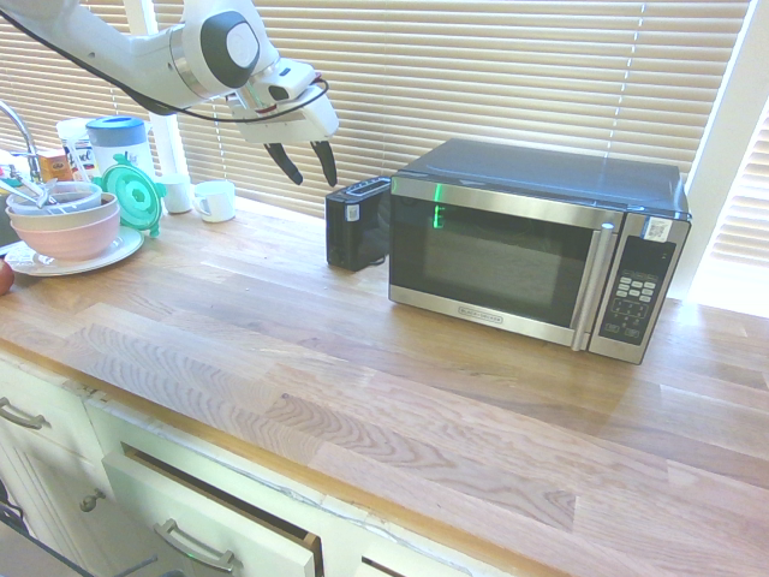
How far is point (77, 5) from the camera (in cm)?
44.5
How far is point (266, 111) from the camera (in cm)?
73.2
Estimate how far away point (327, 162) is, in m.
0.794
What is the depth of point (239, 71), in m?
0.601
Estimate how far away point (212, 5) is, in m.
0.590
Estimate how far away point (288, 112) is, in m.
0.733
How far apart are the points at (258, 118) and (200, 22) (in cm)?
21.1
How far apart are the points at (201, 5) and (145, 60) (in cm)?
9.9
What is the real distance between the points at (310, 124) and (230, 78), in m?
0.154
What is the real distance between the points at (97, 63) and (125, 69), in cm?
3.7
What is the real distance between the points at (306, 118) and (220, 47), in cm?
17.1
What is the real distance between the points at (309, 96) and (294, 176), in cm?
19.6
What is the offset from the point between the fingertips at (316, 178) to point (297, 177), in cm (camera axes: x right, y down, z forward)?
-3.7, -0.5, 1.3
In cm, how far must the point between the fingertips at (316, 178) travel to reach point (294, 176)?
4.2
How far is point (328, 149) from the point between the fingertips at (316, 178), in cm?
8.3
